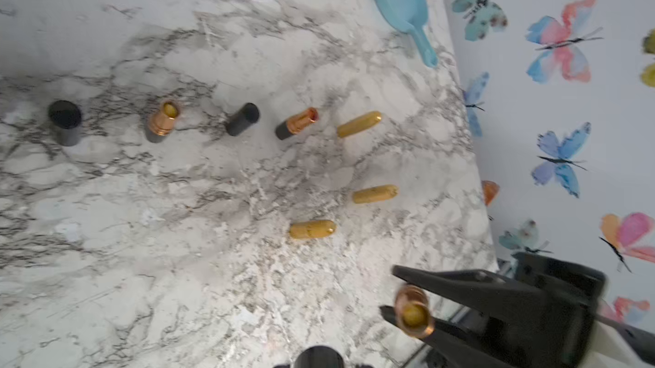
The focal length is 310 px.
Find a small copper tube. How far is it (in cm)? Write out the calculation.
Position in the image: (410, 300)
Edge pixels: (396, 317), (428, 306)
Span in pixels = √((428 − 396)² + (317 − 306)²) = 34 px
Real span ≈ 1.9 cm
Distance from the camera = focal length × real span ÷ span in pixels = 310 × 1.9 ÷ 34 = 17.3 cm
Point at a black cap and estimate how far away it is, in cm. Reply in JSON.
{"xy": [245, 116], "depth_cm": 30.8}
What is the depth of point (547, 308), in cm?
16.0
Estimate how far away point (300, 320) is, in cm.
37.7
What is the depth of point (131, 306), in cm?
27.0
